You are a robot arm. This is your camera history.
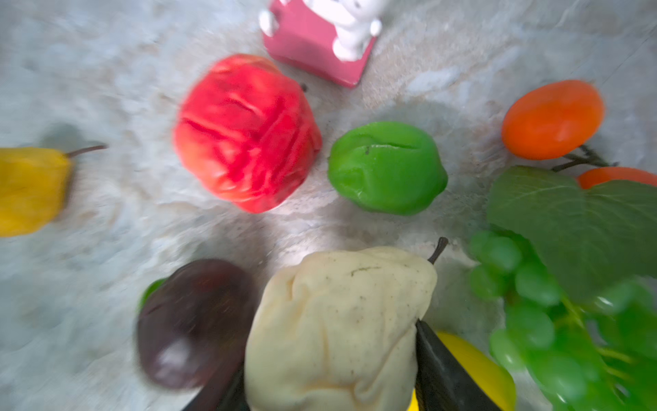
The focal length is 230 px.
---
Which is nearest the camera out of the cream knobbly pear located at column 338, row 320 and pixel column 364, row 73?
cream knobbly pear located at column 338, row 320
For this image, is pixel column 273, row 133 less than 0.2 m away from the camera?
Yes.
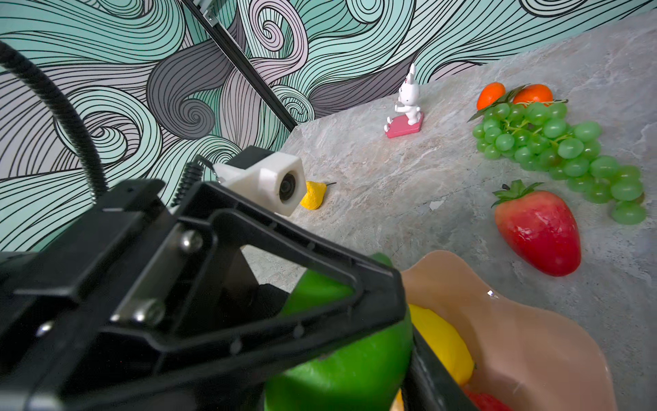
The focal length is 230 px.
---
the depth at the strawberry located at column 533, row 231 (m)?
0.21
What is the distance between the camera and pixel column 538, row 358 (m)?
0.16
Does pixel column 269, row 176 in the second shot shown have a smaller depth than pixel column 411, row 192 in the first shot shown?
No.
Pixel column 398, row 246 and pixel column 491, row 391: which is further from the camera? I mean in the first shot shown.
pixel column 398, row 246
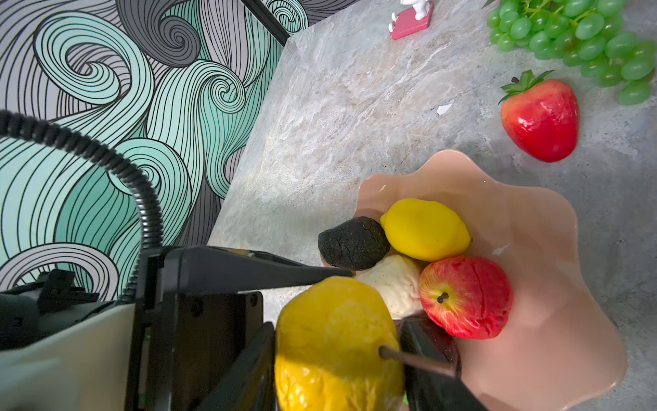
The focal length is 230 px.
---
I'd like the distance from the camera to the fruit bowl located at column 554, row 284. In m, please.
0.18
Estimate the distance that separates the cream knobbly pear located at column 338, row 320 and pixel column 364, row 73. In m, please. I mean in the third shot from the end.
0.15
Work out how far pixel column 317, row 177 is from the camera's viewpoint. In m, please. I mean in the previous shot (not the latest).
0.55
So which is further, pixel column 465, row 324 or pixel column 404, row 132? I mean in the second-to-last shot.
pixel column 404, row 132
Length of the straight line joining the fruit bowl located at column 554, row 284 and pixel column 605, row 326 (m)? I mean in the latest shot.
0.04
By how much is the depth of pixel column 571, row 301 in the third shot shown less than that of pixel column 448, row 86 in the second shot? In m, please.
0.30
